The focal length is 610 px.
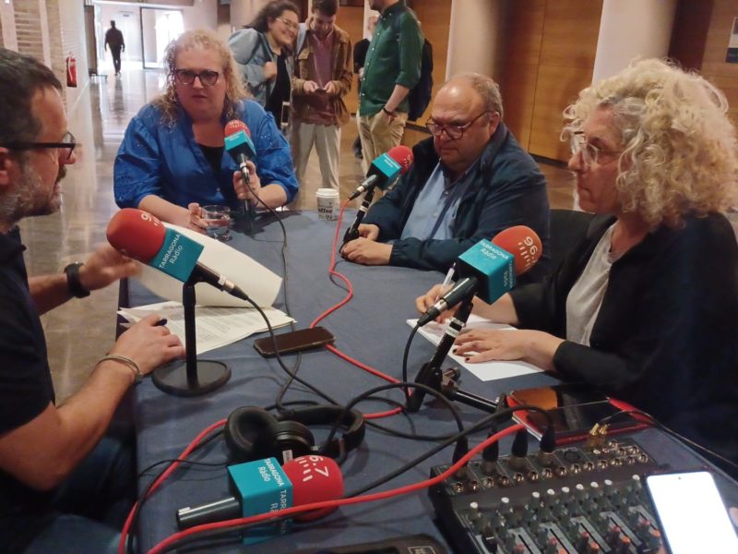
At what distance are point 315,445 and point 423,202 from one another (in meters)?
1.41

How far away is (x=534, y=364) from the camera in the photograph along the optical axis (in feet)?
4.32

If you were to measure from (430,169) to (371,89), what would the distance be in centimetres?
241

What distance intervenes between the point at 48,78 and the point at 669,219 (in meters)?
1.22

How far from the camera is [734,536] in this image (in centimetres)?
73

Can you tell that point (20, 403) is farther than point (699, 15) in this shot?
No

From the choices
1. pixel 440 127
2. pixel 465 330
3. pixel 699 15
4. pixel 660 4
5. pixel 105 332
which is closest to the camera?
pixel 465 330

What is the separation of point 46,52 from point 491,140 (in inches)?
254

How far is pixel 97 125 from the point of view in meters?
9.15

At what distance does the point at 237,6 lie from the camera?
39.9ft

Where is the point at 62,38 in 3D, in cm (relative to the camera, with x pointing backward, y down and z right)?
(-860, -337, -434)

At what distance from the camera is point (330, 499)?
835mm

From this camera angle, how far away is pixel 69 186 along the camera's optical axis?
18.1 feet

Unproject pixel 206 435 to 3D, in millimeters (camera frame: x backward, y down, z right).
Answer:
(-1007, 262, -269)

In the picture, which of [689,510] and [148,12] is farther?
[148,12]

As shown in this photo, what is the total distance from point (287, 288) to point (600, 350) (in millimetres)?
828

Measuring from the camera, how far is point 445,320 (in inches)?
59.4

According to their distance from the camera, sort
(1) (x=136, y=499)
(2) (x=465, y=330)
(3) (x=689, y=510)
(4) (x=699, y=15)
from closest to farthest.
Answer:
(3) (x=689, y=510)
(1) (x=136, y=499)
(2) (x=465, y=330)
(4) (x=699, y=15)

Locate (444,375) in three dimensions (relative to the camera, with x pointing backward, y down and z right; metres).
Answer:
(-1.18, 0.19, 0.15)

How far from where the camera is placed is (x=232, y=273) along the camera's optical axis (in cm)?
150

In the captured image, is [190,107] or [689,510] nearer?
[689,510]

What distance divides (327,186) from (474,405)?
3.52 metres

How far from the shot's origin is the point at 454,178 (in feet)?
7.15
